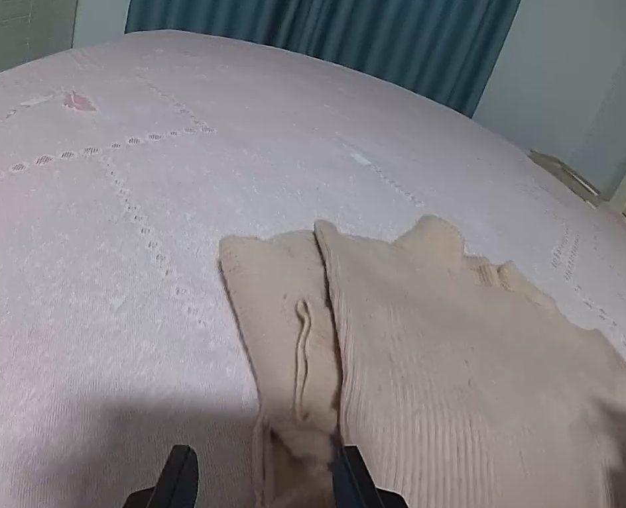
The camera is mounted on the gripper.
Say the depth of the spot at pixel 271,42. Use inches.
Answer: About 74.4 inches.
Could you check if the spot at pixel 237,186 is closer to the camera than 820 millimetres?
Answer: Yes.
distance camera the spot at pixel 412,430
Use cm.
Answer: About 14.9 centimetres.
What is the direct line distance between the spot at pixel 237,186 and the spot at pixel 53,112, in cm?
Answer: About 27.6 centimetres.
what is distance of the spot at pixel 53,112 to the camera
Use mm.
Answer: About 402 millimetres.
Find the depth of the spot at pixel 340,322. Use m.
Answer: About 0.190 metres.
